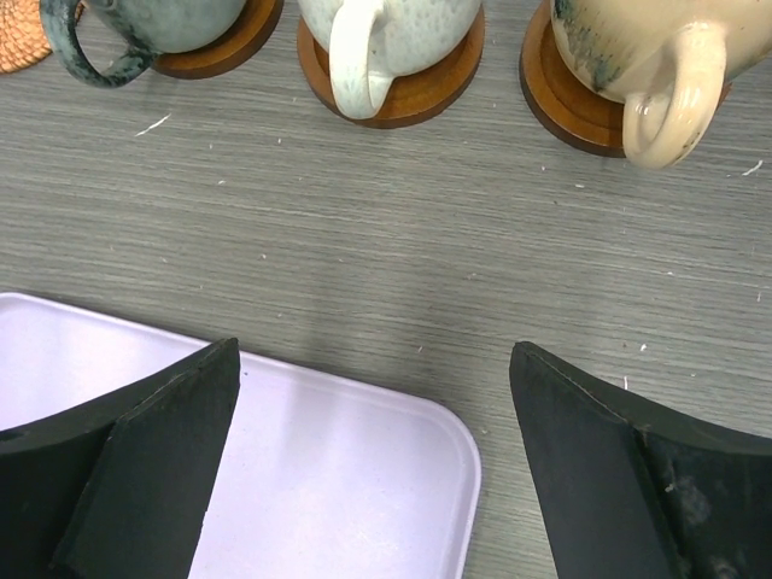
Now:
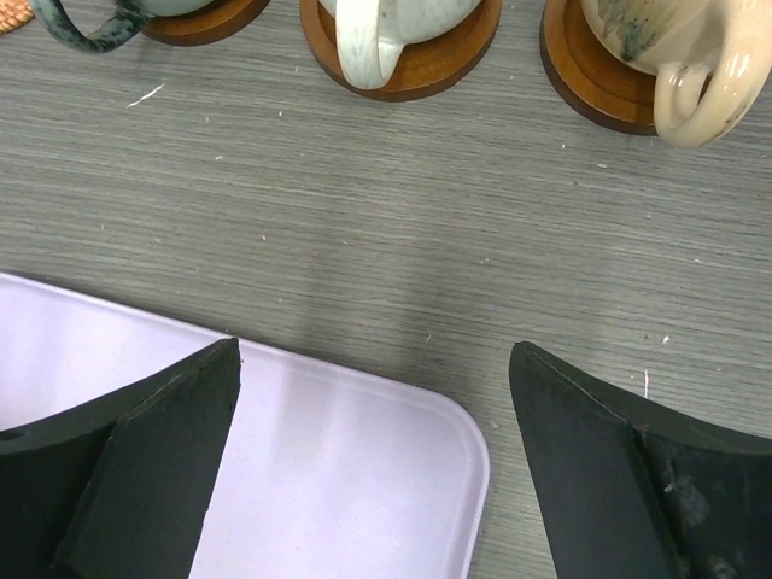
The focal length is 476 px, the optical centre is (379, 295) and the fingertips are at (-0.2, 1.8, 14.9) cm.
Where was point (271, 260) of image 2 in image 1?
[271, 277]
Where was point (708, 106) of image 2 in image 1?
[667, 133]
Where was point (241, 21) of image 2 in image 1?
[243, 55]
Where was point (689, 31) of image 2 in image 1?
[649, 66]
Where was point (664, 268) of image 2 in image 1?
[639, 280]
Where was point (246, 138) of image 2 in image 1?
[247, 163]
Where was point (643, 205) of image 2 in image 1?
[618, 222]
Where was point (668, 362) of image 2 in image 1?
[646, 369]
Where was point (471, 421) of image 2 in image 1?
[463, 427]
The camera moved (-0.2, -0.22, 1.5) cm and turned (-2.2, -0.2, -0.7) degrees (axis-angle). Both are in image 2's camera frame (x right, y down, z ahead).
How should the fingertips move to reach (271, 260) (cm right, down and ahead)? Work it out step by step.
In image 1: (271, 277)
Lens distortion: small
With the camera's turn undone = (271, 277) rotated by (2.2, 0.2, 0.7) degrees = (273, 257)
Parallax in y = 257 - 260 = -3 px, too small to triangulate
Depth ~ 25.3 cm
Right of the camera = (x - centre x) * depth / focal length = (271 - 379) * 25.3 / 476 = -5.7 cm
Down from the camera = (y - centre y) * depth / focal length = (260 - 295) * 25.3 / 476 = -1.9 cm
From the fingertips = (right, down, depth) - fingertips = (-5.7, -1.9, 25.3) - (-0.2, 1.8, 14.9) = (-5.5, -3.7, 10.4) cm
Between the fingers? no
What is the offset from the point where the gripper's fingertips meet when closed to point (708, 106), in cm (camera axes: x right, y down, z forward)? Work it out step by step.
In image 1: (667, 133)
Lens distortion: small
With the camera's turn undone = (667, 133) rotated by (2.2, 0.2, 0.7) degrees = (675, 116)
Parallax in x = 675 - 708 = -33 px
Pixels from centre = 675 - 379 = 296 px
Depth = (focal length * move right - pixels from centre * move ahead) / parallax = (476 * (-0.2) - 296 * 1.5) / (-33) = (-95.2 - 444) / (-33) = -539.2 / (-33) = 16.3 cm
Right of the camera ~ 11.5 cm
Down from the camera ~ -6.6 cm
From the fingertips = (right, down, depth) - fingertips = (11.5, -6.6, 16.3) - (-0.2, 1.8, 14.9) = (11.7, -8.4, 1.4) cm
Between the fingers? no
